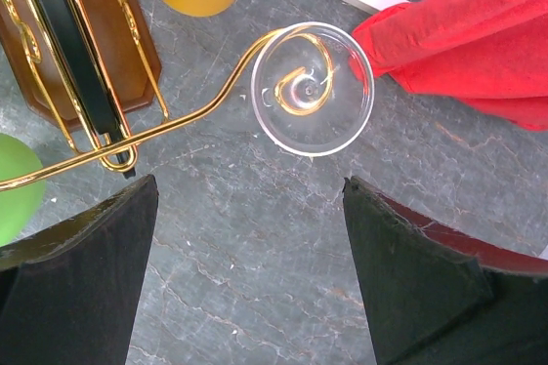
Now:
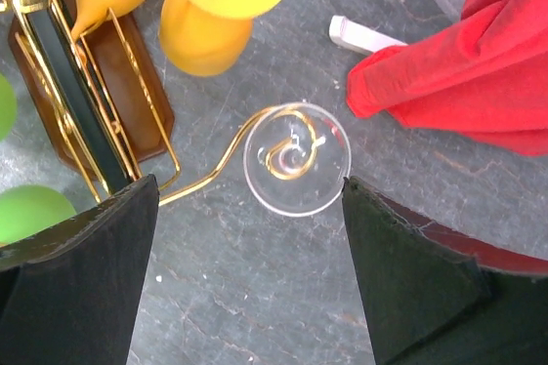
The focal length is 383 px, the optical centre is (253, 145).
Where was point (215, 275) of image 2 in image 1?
[200, 242]
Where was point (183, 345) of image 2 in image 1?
[162, 316]
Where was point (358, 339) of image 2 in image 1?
[347, 313]
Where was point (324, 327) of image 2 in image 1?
[313, 301]
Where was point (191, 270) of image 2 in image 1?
[174, 236]
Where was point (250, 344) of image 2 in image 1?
[234, 316]
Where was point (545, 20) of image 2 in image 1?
out of view
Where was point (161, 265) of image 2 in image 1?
hidden
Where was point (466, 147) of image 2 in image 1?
[467, 120]
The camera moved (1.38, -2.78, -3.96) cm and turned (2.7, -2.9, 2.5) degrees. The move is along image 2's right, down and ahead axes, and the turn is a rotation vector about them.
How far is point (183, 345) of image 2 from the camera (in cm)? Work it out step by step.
Same point in image 1: (162, 316)
Lens distortion: small
With the camera's turn undone = (162, 316) rotated by (-2.7, 2.9, -2.5) degrees = (188, 340)
Shift in x = 188 - 183 = 5 px, too small to triangulate
Estimated depth ≈ 46.0 cm
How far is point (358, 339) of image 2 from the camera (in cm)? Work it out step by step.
Same point in image 1: (347, 313)
Lens distortion: small
With the camera's turn undone = (347, 313) rotated by (-2.7, 2.9, -2.5) degrees = (378, 333)
Shift in x = 378 - 358 = 20 px
Pixels from centre = 378 - 253 = 125 px
Depth = (focal length × move right - pixels from centre × move ahead) / shift = (383 × 1.38 - 125 × (-3.96)) / 20 = (528.54 - (-495)) / 20 = 1023.54 / 20 = 51.2 cm
